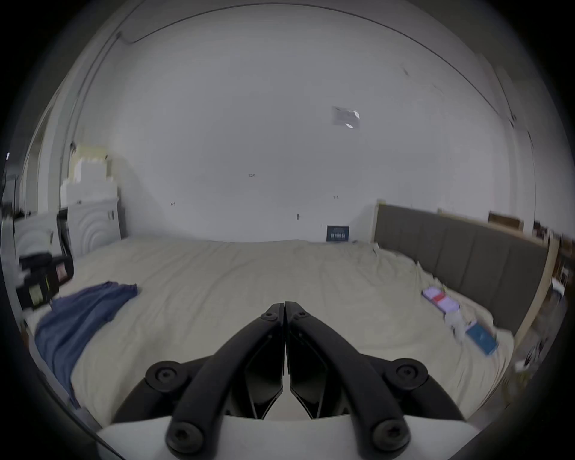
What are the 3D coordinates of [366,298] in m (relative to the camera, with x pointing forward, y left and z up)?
(0.514, -0.268, -0.232)

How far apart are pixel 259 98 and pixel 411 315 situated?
4.941 ft

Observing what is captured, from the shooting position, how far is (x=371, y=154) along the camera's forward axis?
1130 mm

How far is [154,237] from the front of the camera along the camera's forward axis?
1.09 metres

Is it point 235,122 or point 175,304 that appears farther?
point 235,122

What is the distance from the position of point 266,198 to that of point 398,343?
1.09 m

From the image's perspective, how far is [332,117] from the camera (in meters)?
1.06

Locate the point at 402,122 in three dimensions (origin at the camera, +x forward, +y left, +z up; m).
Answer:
(1.069, -1.003, 0.939)

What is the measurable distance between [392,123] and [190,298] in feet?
5.74

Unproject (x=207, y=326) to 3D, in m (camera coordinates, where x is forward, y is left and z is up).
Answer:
(0.371, 0.213, -0.254)

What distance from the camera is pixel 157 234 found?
1.19 metres

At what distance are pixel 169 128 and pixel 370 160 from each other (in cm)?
163.5

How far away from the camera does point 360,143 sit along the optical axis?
1.11m

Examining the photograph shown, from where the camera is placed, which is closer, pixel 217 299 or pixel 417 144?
pixel 217 299

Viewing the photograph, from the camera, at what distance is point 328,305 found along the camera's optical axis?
0.49 m

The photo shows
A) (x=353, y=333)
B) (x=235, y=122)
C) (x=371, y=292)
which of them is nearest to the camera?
(x=353, y=333)

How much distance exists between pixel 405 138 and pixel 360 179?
63.4 centimetres

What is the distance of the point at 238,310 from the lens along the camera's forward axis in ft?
1.49

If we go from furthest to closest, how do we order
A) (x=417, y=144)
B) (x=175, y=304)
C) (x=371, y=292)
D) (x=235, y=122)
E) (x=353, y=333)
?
(x=417, y=144) → (x=235, y=122) → (x=371, y=292) → (x=175, y=304) → (x=353, y=333)

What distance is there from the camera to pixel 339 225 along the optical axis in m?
1.24

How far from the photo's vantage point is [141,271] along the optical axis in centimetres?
57.0

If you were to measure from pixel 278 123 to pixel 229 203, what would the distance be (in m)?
0.68

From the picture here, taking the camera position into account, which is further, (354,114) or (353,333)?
(354,114)
